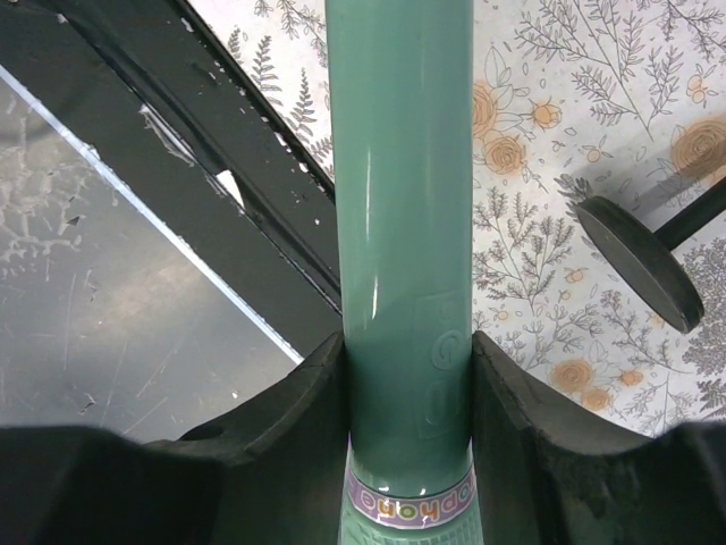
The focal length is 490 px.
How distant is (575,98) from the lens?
320 mm

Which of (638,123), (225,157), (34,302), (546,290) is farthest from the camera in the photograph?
(34,302)

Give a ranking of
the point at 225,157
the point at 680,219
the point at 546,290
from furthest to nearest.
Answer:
the point at 546,290
the point at 225,157
the point at 680,219

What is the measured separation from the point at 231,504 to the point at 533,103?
0.332 metres

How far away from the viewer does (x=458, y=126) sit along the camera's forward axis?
0.105 meters

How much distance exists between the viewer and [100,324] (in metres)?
0.459

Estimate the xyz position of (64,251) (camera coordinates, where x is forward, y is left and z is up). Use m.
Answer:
(0.425, 0.242, 0.017)

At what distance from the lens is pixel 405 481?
0.402 ft

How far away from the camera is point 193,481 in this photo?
0.048 metres

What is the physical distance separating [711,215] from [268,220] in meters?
0.313

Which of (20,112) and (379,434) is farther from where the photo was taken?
(20,112)

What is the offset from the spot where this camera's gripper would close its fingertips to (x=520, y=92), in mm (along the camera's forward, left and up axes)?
(174, -92, 142)

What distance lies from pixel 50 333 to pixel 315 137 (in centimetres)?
31.2

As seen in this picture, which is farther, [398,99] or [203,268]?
[203,268]

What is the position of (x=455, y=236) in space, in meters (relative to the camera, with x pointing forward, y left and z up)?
(0.110, -0.021, 0.008)

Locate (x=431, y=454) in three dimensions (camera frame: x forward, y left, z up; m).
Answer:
(0.121, -0.017, -0.046)

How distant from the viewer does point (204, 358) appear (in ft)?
1.532

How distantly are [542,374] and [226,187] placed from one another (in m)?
0.316

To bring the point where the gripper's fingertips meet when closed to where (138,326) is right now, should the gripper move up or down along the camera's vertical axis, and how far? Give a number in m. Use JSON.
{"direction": "down", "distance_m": 0.028}

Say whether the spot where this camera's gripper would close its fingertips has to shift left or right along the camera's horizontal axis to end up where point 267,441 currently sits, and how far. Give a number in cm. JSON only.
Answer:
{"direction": "left", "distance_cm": 2.8}

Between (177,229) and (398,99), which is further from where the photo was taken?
(177,229)

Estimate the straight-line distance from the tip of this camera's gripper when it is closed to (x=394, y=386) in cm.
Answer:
3.2

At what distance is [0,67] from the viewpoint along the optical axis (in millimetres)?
356

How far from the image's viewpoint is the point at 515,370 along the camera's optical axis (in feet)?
0.336

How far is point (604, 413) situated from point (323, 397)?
17.53 inches

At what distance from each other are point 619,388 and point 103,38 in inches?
19.57

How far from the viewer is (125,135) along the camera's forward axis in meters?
0.368
